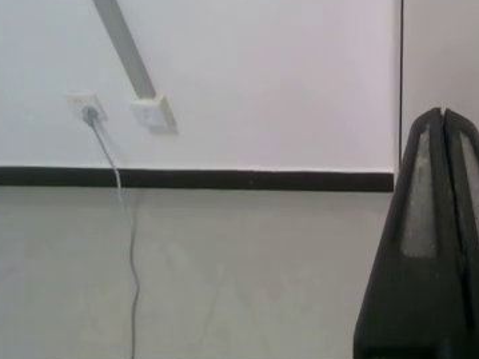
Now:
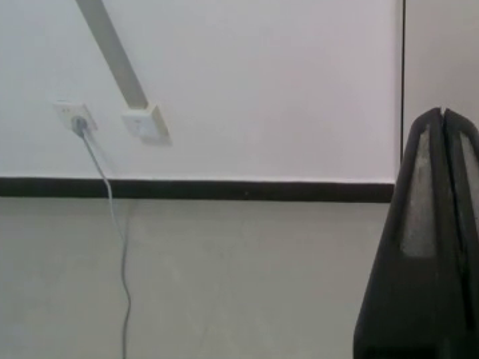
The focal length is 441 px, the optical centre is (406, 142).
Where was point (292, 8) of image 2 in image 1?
[296, 1]
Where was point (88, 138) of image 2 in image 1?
[98, 128]
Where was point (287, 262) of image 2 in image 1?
[290, 248]
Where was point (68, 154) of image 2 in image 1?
[78, 143]
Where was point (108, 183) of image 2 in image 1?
[117, 172]
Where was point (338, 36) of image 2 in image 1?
[339, 28]
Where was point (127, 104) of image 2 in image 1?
[136, 95]
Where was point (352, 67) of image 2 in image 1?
[353, 58]
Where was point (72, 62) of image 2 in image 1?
[84, 53]
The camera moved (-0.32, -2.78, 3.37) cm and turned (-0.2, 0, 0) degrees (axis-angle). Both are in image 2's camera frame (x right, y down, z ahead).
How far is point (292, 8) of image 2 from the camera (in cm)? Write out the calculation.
In image 1: (296, 1)
Lens distortion: small
Without the rotation = (296, 1) rotated by (0.2, 0, 0) degrees = (296, -1)
Disparity in y = -1 - 8 = -9 px, too small to triangulate
Depth by eye ≈ 79.2 cm
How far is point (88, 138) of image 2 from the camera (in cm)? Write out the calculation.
In image 1: (98, 128)
Lens distortion: small
Without the rotation = (98, 128) rotated by (0.2, 0, 0) degrees = (98, 126)
Disparity in y = 126 - 138 = -12 px
Pixels from centre = 126 - 142 = -16 px
Depth = (focal length * move down - pixels from centre * move ahead) / disparity = (441 * (-2.78) - (-16) * 3.37) / (-12) = (-1225.98 - (-53.92)) / (-12) = -1172.06 / (-12) = 97.7 cm
